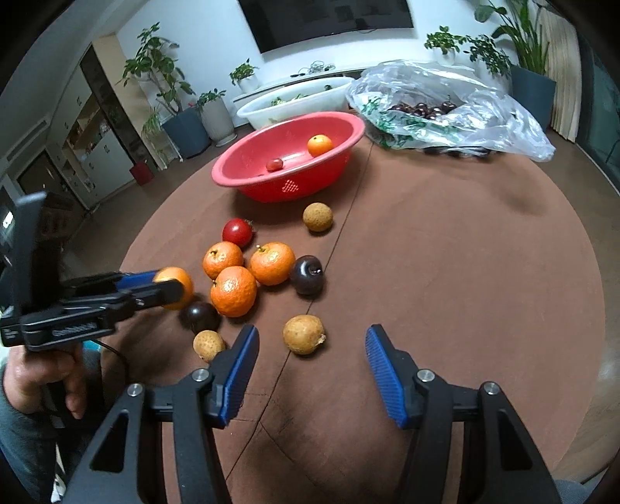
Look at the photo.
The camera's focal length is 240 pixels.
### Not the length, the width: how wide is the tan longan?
2.7 cm

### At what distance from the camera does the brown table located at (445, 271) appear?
16.5 cm

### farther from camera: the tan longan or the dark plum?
the dark plum

